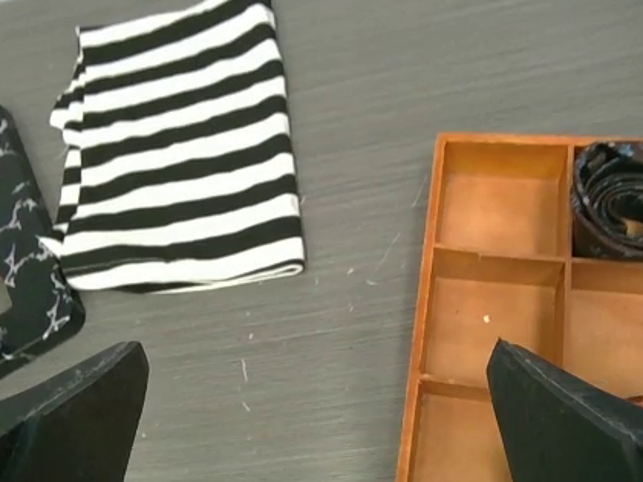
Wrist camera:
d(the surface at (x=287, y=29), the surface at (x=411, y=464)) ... 0.39 m
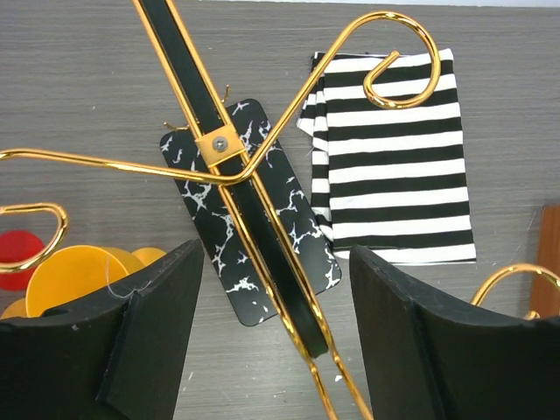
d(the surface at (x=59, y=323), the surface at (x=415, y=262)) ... 0.44 m
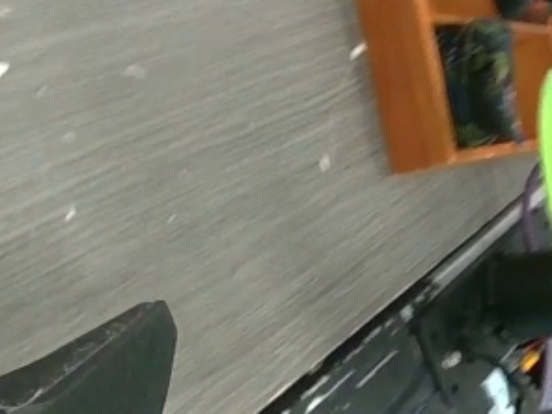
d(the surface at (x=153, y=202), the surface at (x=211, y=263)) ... 0.04 m
